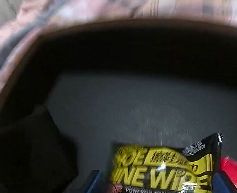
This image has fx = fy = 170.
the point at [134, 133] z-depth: 17.7 cm.
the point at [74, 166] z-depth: 18.1 cm.
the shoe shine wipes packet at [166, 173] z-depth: 10.6 cm.
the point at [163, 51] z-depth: 18.7 cm.
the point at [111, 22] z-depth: 18.2 cm.
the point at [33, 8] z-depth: 38.5 cm.
